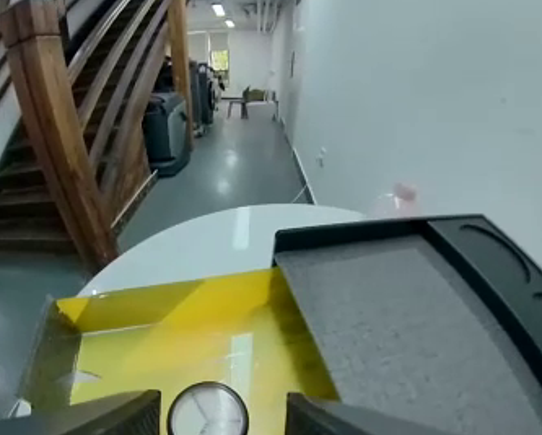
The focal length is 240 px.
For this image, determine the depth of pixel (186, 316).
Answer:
Approx. 0.179 m
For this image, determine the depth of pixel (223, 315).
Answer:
Approx. 0.190 m
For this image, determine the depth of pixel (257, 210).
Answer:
Approx. 0.393 m
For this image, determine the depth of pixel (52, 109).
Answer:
Approx. 0.674 m
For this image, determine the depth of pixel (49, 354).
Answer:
Approx. 0.111 m
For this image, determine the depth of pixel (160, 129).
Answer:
Approx. 1.963 m
